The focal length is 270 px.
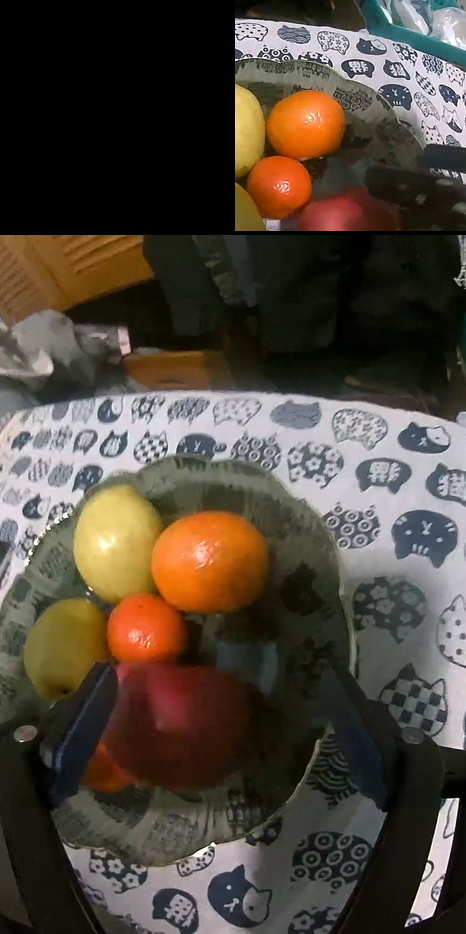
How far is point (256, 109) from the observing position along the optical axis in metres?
0.19

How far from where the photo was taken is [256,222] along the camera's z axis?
5.86 inches

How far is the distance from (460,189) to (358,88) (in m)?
0.16

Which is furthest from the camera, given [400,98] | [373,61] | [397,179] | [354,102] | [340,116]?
[373,61]

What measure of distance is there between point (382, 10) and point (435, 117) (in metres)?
0.26

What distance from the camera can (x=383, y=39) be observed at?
0.36m

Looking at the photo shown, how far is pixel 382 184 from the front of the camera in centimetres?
13.3

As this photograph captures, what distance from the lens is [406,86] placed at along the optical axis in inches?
12.53

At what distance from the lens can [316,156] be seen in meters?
0.21

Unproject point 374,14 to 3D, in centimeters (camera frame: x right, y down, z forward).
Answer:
(5.8, -19.7, 50.1)

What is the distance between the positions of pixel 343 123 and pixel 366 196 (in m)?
0.07

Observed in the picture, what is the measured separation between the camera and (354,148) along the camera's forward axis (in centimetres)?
25.6

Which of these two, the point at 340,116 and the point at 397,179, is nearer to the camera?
the point at 397,179

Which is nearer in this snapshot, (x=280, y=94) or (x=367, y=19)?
(x=280, y=94)

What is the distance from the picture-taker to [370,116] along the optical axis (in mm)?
252

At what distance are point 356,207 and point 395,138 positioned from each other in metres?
0.10

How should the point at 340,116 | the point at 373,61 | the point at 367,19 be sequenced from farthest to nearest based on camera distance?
the point at 367,19 > the point at 373,61 > the point at 340,116

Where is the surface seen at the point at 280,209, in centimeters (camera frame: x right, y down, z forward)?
(-4.8, 6.6, 17.5)

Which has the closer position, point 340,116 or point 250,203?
point 250,203

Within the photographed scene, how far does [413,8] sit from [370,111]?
422mm

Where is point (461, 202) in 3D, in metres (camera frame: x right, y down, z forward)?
(0.044, 0.029, 0.092)

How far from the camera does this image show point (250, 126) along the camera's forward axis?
0.18 metres

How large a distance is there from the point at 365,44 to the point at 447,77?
13.9cm
